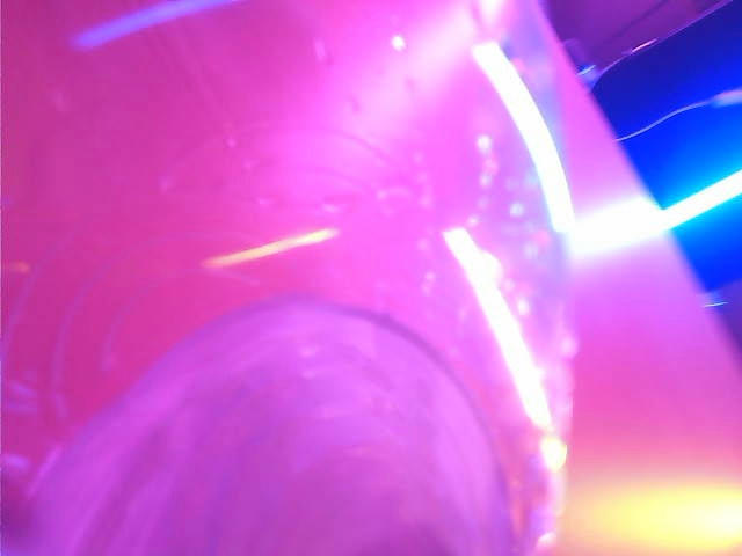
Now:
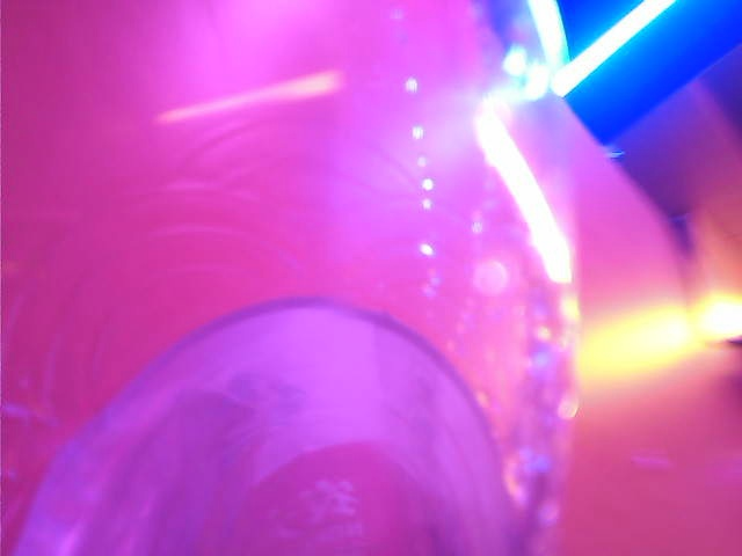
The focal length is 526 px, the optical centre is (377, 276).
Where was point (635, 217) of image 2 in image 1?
[711, 363]
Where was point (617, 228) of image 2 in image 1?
[687, 368]
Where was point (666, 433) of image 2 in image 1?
out of view
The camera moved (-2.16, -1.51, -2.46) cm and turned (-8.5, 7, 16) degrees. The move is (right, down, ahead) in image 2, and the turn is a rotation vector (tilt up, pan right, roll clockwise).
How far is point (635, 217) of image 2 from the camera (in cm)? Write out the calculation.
Match in image 1: (711, 363)
Lens distortion: small
Without the rotation = (711, 363) rotated by (8.5, -7, -16) degrees = (627, 202)
Disparity in y = 202 - 217 = -15 px
Pixels from centre = 202 - 276 = -74 px
Depth = (focal length * move down - pixels from centre * move ahead) / disparity = (526 * (-1.51) - (-74) * (-2.46)) / (-15) = (-794.26 - 182.04) / (-15) = -976.3 / (-15) = 65.1 cm
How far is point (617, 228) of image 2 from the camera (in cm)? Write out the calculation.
Match in image 1: (687, 368)
Lens distortion: small
Without the rotation = (687, 368) rotated by (8.5, -7, -16) degrees = (607, 212)
Disparity in y = 212 - 228 = -16 px
Pixels from centre = 212 - 276 = -64 px
Depth = (focal length * move down - pixels from centre * move ahead) / disparity = (526 * (-1.51) - (-64) * (-2.46)) / (-16) = (-794.26 - 157.44) / (-16) = -951.7 / (-16) = 59.5 cm
